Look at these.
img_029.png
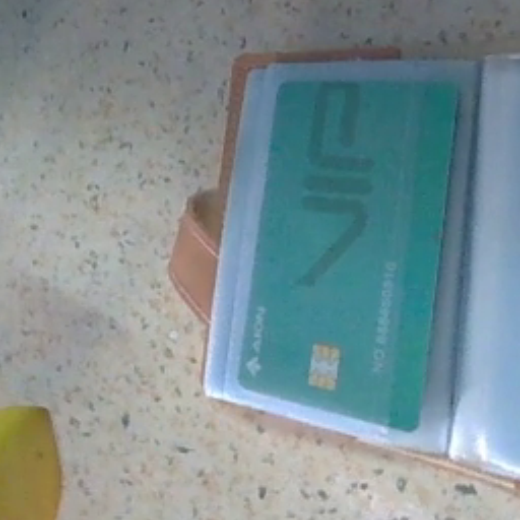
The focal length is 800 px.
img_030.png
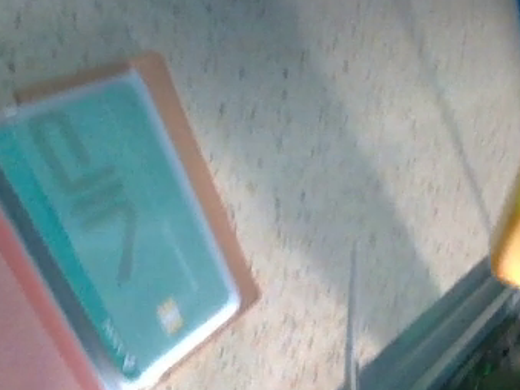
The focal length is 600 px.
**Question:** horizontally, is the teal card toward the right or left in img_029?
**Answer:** Right

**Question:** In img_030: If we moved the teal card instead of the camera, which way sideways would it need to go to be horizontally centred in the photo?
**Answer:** Right

